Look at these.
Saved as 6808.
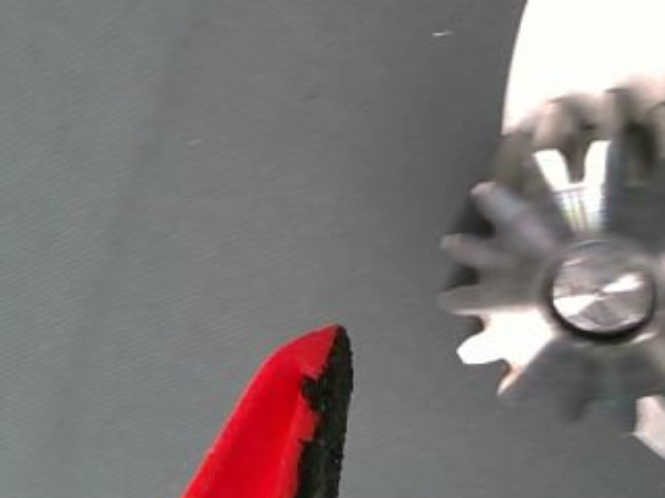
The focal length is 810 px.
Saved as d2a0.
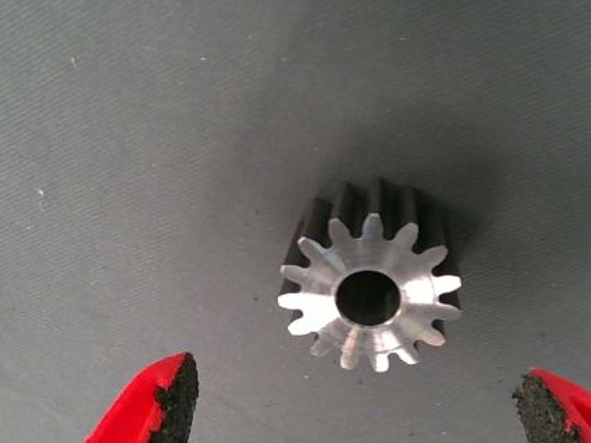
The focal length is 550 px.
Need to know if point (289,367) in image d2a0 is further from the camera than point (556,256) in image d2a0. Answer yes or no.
Yes.
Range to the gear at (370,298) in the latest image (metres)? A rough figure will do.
Roughly 0.13 m.
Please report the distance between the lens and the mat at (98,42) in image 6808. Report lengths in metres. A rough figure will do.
Roughly 0.15 m.
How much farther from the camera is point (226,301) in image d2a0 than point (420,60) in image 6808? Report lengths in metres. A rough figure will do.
0.03 m.
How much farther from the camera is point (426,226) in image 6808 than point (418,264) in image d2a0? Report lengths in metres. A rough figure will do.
0.02 m.
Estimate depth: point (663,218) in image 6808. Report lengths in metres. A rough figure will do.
Roughly 0.10 m.
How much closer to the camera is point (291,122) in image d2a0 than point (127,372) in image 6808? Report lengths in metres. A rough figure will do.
0.04 m.
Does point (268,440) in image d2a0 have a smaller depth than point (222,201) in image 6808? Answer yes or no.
No.
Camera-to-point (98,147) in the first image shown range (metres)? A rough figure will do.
Roughly 0.16 m.
